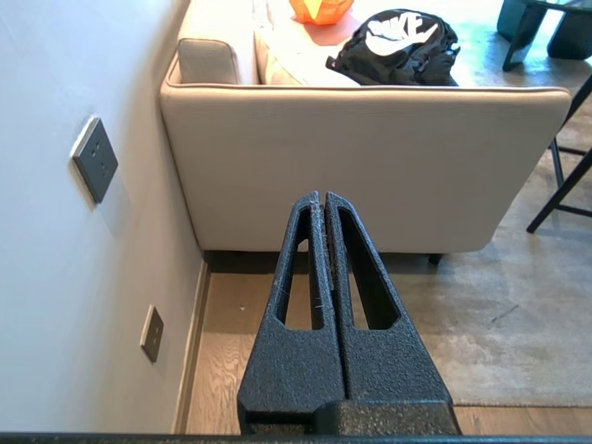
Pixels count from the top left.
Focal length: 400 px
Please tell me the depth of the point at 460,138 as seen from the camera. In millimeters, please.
870 mm
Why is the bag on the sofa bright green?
The bag on the sofa is actually black with white lettering, not green.
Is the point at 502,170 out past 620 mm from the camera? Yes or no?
yes
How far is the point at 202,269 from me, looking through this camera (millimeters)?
1236 mm
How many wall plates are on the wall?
Two wall plates
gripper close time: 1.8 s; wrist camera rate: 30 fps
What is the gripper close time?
1.8 s
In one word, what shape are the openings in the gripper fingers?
Triangular
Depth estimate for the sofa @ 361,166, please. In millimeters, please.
928 mm
